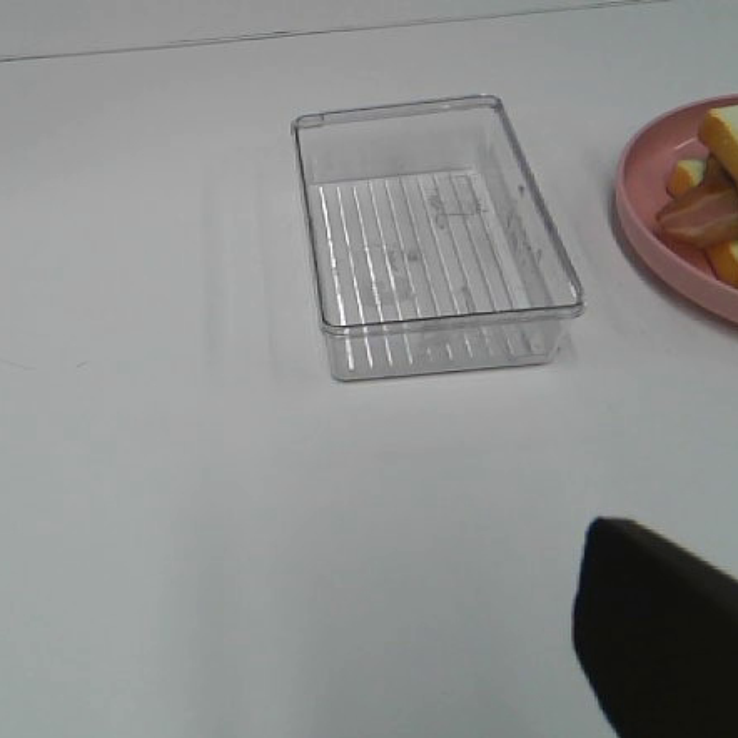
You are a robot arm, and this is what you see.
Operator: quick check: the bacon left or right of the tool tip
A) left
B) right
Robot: B) right
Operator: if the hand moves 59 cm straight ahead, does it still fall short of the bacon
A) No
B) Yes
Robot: A) No
